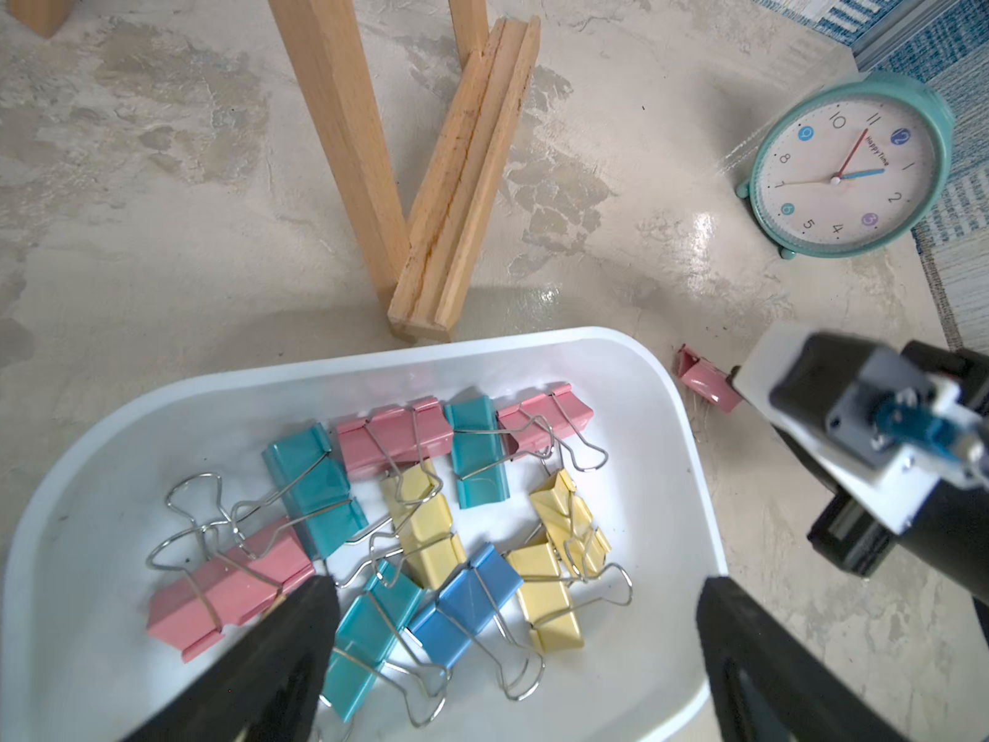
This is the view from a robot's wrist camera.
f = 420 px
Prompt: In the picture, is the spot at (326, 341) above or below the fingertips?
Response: above

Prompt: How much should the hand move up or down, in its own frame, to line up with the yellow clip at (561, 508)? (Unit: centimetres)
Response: 7.6cm down

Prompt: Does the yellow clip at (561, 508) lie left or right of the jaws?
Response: right

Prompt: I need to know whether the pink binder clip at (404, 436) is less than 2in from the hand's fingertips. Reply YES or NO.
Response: NO

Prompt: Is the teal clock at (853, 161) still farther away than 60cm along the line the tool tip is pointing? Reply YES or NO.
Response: NO

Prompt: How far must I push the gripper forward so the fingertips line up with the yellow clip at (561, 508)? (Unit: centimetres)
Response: 10.0cm

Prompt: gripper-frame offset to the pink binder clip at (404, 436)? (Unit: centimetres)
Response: 5.6cm left / 3.0cm down / 9.7cm forward

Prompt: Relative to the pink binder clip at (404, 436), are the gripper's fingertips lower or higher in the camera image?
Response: lower

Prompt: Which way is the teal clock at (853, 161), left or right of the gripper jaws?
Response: right

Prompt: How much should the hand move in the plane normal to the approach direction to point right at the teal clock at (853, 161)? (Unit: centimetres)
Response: 24.7cm right / 7.3cm up

